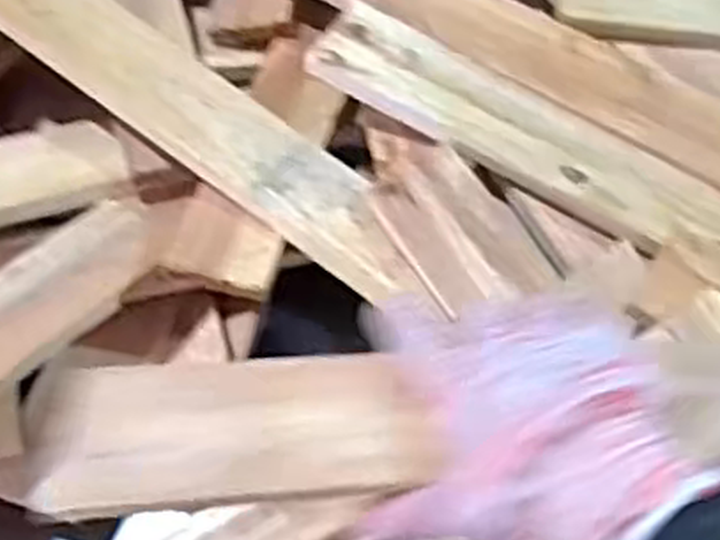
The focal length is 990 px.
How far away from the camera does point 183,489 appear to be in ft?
1.363

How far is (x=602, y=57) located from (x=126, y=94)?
298 millimetres

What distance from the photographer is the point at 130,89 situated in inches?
24.64

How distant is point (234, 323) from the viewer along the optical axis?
693 mm

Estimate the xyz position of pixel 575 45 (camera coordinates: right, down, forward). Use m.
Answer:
(0.142, -0.147, 0.640)

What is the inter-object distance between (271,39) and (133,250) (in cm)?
18.1

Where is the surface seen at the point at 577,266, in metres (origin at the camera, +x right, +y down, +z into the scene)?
(0.129, -0.002, 0.575)

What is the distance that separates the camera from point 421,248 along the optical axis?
1.874 ft

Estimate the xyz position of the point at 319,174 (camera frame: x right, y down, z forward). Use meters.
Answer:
(-0.022, -0.058, 0.612)

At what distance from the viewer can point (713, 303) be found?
48.6cm

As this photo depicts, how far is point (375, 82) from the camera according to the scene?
2.006 feet

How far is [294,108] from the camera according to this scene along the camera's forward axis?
66.2 cm

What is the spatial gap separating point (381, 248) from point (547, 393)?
0.700ft

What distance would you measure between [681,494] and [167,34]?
18.85 inches

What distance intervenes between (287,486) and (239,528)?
0.186 metres

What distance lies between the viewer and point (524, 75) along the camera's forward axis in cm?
62.2

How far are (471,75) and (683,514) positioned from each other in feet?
1.115

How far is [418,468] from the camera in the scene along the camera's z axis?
0.409m
